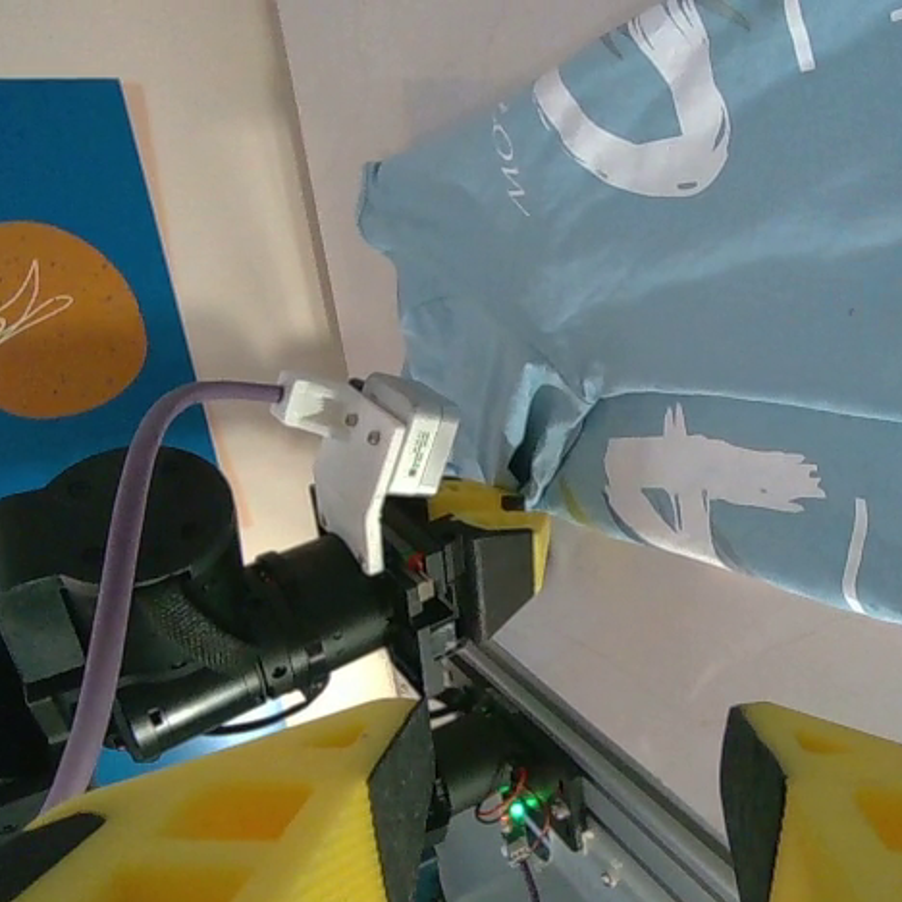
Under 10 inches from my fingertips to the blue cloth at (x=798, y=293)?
yes
